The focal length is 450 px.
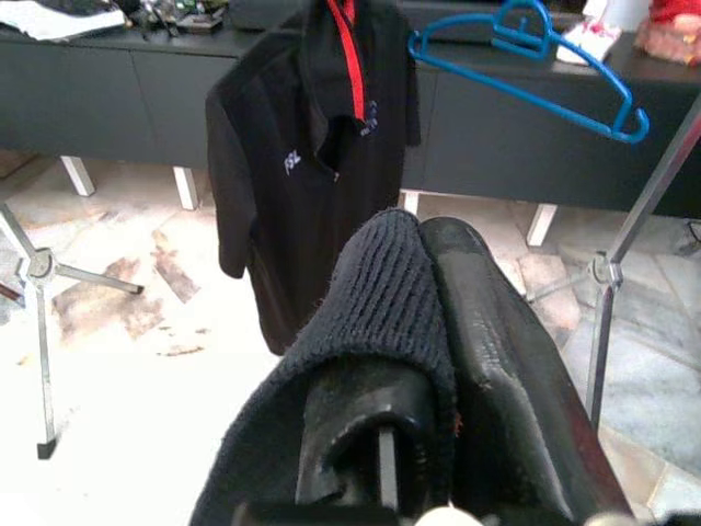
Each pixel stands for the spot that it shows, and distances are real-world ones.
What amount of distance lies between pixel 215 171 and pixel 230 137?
5.0 centimetres

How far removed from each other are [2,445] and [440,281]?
3.807 ft

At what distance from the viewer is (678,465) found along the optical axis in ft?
2.922

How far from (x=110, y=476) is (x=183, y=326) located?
36.7cm

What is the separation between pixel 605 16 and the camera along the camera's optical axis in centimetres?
100.8

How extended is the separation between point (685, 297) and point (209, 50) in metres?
1.409

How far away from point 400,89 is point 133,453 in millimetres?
851

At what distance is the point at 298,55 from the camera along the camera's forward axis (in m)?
0.503

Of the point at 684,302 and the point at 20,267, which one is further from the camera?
the point at 684,302

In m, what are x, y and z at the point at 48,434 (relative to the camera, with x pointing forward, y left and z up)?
(0.880, 0.604, -0.352)

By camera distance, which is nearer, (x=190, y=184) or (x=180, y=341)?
(x=180, y=341)

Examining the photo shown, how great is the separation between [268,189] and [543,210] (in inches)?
38.58

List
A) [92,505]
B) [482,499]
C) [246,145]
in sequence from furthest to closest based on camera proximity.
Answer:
[92,505]
[246,145]
[482,499]

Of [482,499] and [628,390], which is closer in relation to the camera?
[482,499]

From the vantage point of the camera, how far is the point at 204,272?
1266 millimetres

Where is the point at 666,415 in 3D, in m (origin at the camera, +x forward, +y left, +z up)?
(0.966, -0.686, -0.345)

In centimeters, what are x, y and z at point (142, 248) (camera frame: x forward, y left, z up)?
(134.0, 63.2, 2.9)

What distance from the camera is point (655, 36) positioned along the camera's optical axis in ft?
3.477

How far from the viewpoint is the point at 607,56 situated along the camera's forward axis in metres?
1.040

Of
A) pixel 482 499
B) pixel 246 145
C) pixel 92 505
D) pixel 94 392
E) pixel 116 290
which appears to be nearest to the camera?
pixel 482 499

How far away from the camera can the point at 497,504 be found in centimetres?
6.9

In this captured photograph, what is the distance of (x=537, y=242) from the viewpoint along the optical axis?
1.359 m

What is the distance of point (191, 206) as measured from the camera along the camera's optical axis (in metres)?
1.477
